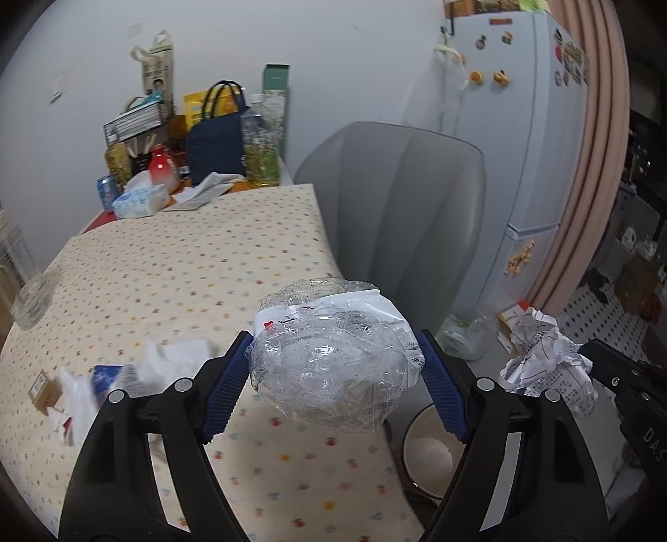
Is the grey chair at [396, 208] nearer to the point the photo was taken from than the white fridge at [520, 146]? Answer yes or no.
yes

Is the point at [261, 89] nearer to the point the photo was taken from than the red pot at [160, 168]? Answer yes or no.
no

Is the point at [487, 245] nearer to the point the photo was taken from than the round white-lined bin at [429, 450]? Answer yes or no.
no

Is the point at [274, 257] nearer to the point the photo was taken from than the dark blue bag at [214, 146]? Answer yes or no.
yes

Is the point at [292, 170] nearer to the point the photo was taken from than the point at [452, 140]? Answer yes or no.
no

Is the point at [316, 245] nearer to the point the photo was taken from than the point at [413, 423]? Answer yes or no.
yes

